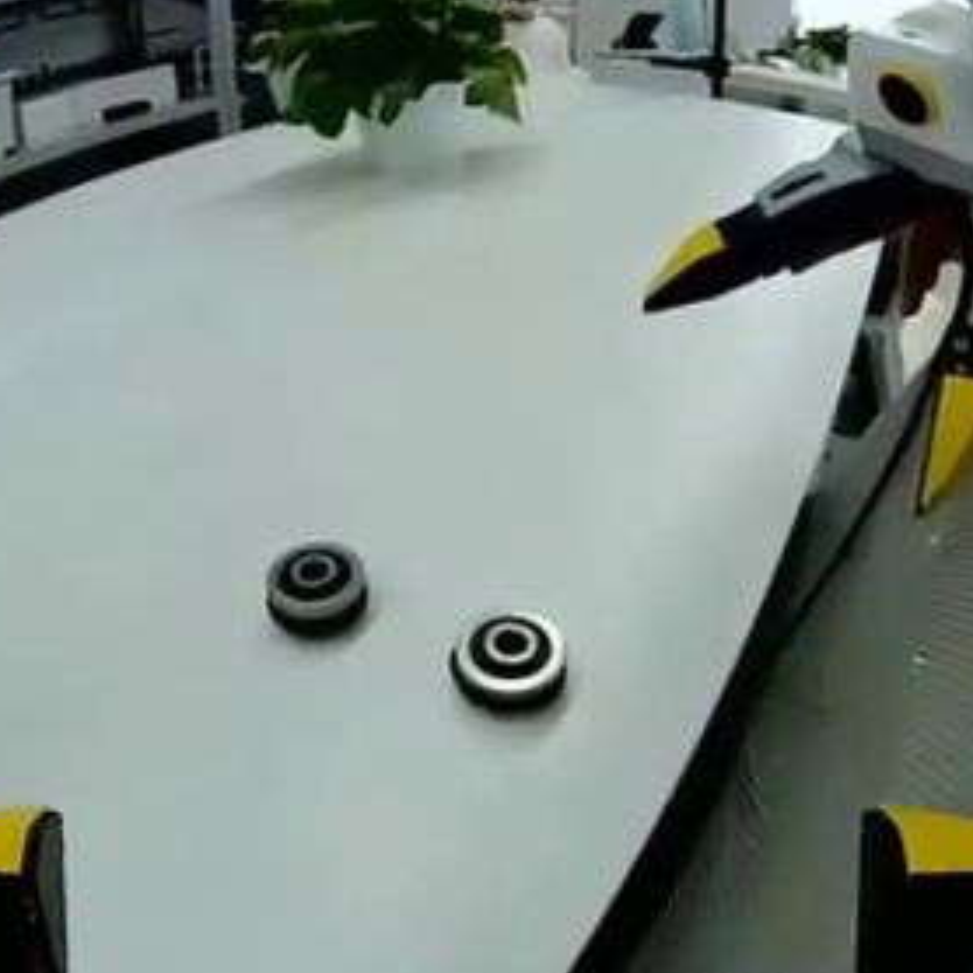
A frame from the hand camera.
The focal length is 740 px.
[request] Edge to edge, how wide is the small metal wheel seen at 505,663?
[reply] about 1.6 inches
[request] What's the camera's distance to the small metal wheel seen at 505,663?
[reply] about 10.5 inches
